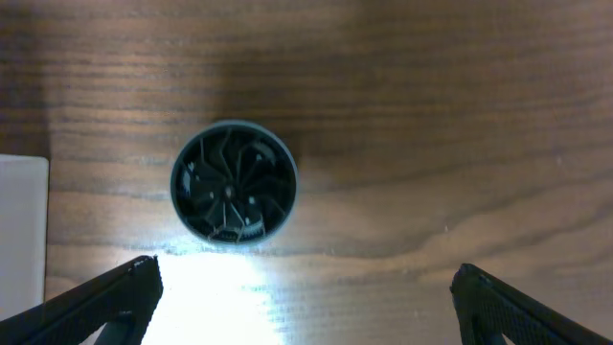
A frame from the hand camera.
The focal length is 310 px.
Lining the jaws up with the round black spoked wheel at (235,171) requires a translation of 1.1 inches left and 0.8 inches up.
The approach-axis offset between the TCP and the round black spoked wheel at (235,171) is 1.6 inches.
